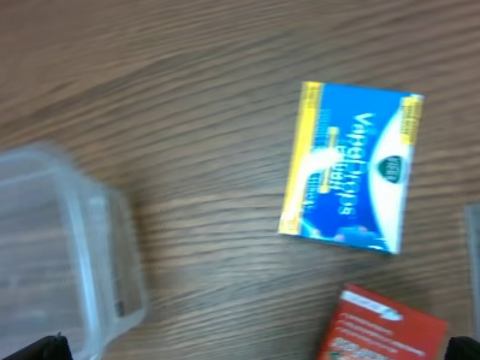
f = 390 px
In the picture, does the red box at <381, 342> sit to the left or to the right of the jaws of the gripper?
right
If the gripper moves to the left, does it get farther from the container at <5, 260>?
No
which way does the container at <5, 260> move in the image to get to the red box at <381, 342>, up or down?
down
